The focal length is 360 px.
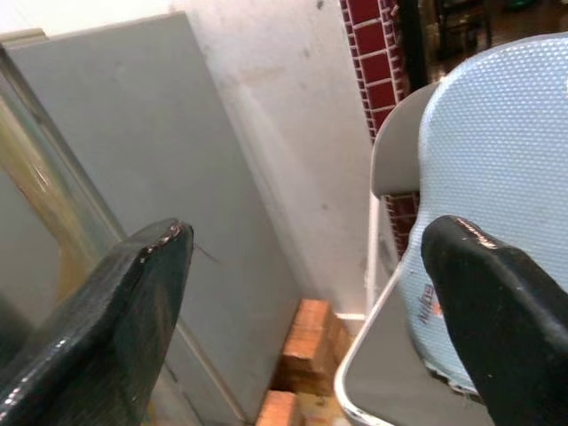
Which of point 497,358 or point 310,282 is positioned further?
point 310,282

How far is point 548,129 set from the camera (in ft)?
1.42

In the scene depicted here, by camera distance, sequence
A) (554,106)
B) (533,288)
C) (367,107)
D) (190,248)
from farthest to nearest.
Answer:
(367,107) > (554,106) > (190,248) > (533,288)

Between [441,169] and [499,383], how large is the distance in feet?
1.63

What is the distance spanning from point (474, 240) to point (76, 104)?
54.7cm

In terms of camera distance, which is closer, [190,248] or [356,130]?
[190,248]

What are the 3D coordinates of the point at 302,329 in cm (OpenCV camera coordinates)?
(5.0, 31.9, 96.0)

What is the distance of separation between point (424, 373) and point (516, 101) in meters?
0.41

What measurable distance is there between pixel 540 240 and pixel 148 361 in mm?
503

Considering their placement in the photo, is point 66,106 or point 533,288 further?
point 66,106

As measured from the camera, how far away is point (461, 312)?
0.08 metres

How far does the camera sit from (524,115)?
1.471 feet

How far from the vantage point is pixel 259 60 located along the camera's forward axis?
2.458 ft

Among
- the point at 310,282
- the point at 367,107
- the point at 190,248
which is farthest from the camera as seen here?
the point at 310,282

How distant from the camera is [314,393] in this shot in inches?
36.92

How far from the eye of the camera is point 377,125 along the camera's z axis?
0.68 m

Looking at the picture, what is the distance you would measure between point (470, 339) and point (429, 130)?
0.50 m

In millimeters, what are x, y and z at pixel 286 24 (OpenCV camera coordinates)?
(6, -361, 693)

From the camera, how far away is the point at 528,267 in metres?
0.07

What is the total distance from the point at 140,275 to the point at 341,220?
0.84 meters

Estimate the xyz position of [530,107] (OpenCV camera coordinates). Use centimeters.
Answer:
(30.7, -12.8, 44.3)

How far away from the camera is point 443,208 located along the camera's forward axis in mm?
523

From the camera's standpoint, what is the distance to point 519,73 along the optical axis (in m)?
0.45
